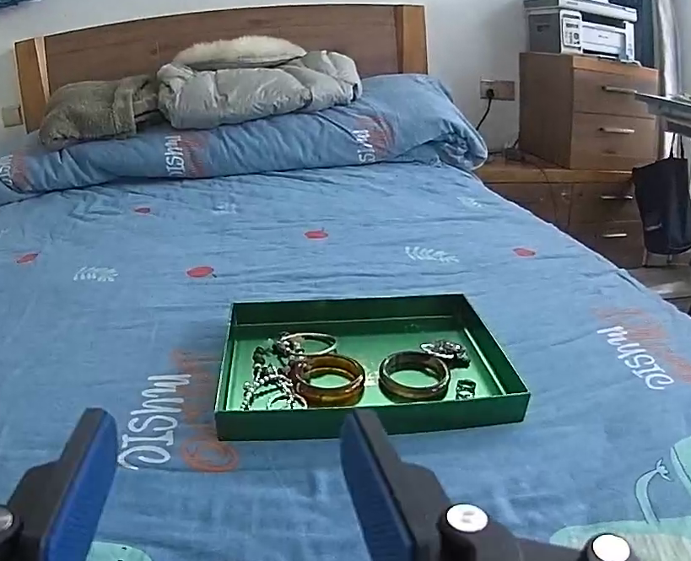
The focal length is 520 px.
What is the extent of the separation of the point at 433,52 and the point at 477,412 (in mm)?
1822

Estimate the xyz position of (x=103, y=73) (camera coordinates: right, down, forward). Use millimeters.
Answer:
(-874, -789, 1676)

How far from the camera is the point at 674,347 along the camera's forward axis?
605 millimetres

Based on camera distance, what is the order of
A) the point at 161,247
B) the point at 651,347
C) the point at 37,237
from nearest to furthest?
the point at 651,347, the point at 161,247, the point at 37,237

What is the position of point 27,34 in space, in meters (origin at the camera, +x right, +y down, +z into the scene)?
(-1.194, -0.993, 1.582)

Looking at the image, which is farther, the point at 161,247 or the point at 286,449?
the point at 161,247

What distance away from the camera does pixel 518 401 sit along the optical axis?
0.479m

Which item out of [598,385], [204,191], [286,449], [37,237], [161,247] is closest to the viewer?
[286,449]

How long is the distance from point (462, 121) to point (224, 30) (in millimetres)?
917

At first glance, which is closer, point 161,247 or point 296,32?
point 161,247

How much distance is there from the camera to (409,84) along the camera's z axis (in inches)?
66.00

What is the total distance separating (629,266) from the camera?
2.064 metres

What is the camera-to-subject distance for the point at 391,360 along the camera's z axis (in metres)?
0.568

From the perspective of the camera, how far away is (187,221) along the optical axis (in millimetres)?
1060

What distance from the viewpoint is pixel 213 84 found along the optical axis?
1.382m

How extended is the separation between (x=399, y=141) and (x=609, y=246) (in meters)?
1.106

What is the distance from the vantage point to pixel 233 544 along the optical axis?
0.351 m

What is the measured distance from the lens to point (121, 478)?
15.63 inches

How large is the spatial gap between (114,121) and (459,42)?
1409mm

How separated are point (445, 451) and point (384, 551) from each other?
1.262ft

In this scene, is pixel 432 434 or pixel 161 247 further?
pixel 161 247

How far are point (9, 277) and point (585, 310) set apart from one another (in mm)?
963

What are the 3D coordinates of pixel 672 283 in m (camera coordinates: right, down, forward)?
(1.443, 0.010, 1.934)
